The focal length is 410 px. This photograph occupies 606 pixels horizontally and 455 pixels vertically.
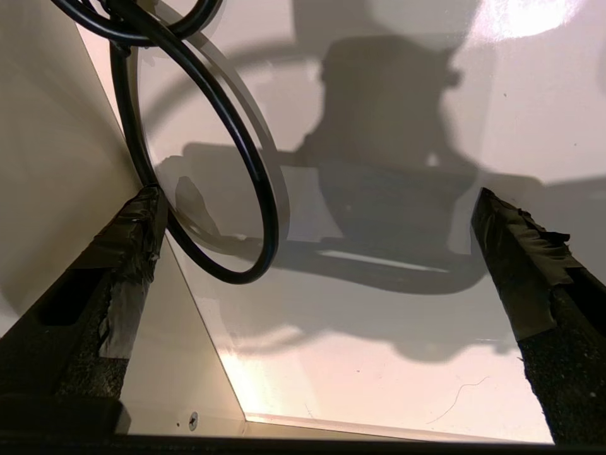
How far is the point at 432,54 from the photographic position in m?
0.11

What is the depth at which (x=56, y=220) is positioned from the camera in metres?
0.11

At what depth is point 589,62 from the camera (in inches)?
4.06

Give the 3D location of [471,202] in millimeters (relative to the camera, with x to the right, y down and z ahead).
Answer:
(53, -8, 129)

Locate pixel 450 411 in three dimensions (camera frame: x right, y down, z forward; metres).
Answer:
(0.067, 0.084, 0.187)

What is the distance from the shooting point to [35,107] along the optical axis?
10.7 centimetres

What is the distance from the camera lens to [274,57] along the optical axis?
116 mm

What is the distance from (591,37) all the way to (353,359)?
14.0 centimetres

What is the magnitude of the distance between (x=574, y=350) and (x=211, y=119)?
0.11 metres

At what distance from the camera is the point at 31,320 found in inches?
2.84

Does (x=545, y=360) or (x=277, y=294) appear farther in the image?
(x=277, y=294)

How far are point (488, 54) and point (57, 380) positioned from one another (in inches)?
4.67

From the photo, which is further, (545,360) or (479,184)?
(479,184)

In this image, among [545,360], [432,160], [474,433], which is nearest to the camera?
[545,360]

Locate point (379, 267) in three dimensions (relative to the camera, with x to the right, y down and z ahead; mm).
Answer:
(28, 15, 150)

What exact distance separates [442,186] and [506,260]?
0.100ft

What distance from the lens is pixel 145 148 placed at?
14.0cm

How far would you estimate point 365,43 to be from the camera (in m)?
0.11

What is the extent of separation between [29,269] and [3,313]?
0.041 ft

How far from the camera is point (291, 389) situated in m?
0.20

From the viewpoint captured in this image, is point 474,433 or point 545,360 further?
point 474,433

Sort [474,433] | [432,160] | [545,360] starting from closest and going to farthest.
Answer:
1. [545,360]
2. [432,160]
3. [474,433]

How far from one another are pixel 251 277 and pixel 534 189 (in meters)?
0.09
